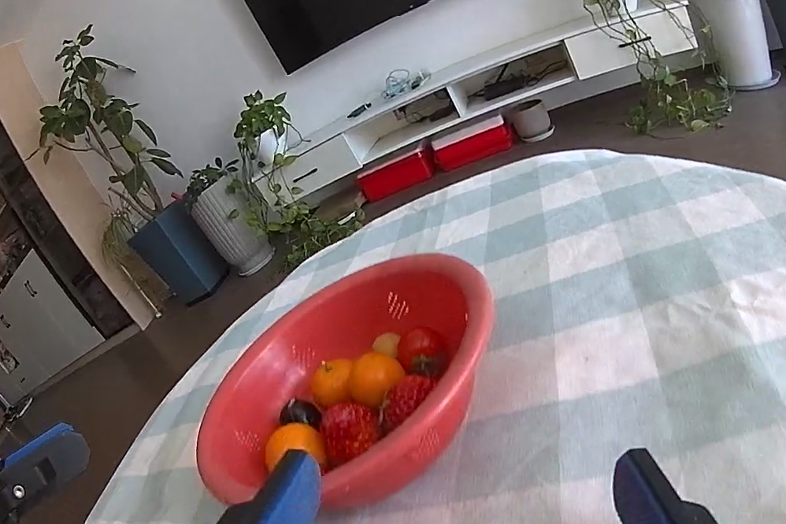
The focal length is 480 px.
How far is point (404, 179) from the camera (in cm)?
210.9
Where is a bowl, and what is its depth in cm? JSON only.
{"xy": [443, 292], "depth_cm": 28.9}
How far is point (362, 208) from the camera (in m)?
2.191
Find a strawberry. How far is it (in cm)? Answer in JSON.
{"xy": [351, 428], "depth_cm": 25.1}
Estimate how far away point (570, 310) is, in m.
0.290
